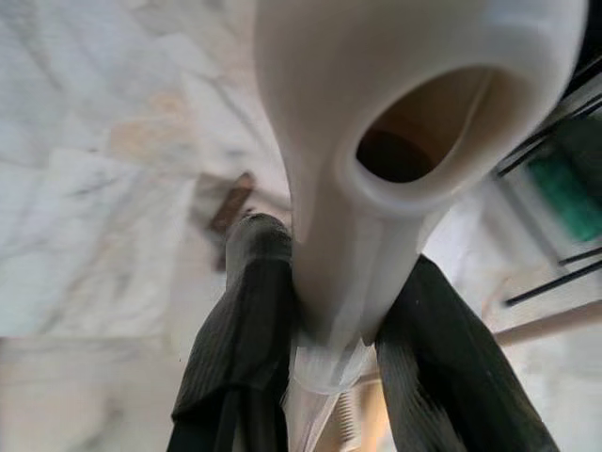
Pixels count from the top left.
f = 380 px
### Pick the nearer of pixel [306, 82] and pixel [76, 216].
pixel [306, 82]

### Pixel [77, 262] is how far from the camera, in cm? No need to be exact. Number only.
76

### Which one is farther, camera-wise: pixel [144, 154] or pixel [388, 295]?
pixel [144, 154]

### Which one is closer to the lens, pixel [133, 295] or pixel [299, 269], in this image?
pixel [299, 269]

